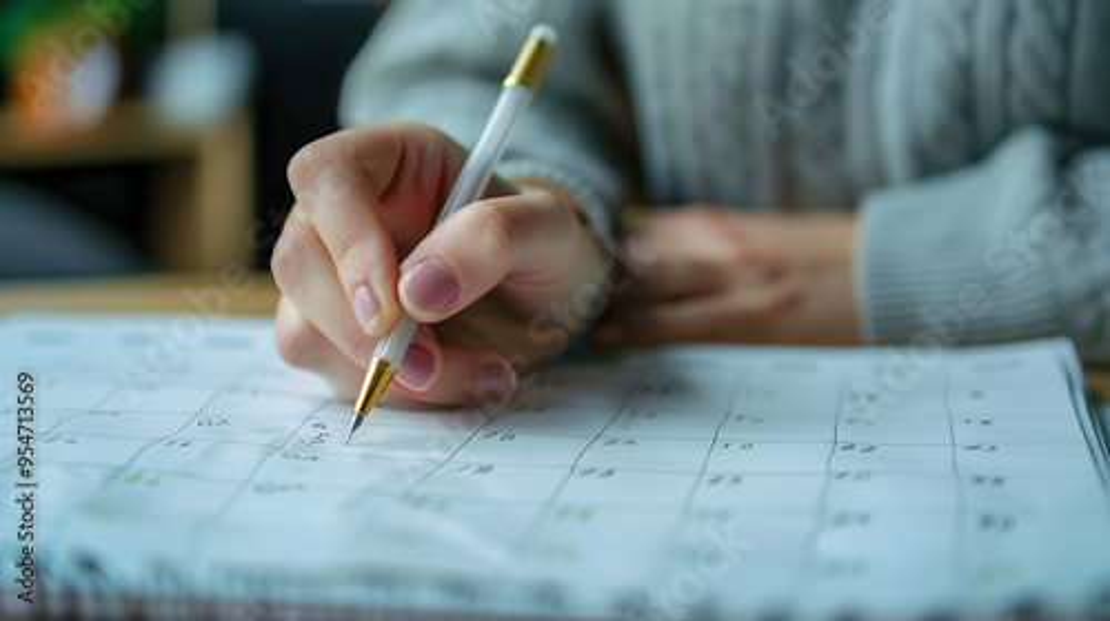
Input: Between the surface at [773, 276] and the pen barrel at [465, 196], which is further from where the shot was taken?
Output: surface at [773, 276]
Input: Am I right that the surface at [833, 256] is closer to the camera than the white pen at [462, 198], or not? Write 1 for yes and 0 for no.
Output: 0
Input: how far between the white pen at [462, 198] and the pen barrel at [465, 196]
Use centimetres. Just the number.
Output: 0.1
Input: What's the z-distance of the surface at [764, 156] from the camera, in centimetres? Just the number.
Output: 70.7
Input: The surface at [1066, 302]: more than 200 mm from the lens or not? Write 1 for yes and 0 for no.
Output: 1
